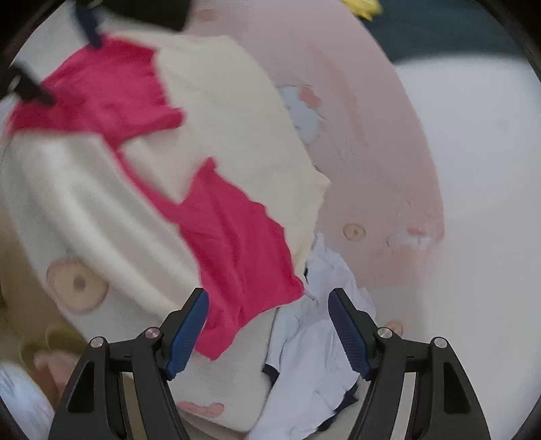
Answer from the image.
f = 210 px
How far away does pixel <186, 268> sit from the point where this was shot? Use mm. 177 millimeters
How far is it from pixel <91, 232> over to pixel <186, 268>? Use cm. 9.2 centimeters
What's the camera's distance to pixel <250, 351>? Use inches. 9.5 inches
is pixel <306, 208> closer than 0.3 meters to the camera no
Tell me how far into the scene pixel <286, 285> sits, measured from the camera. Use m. 0.310 meters
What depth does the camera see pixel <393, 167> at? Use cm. 48.4 centimeters
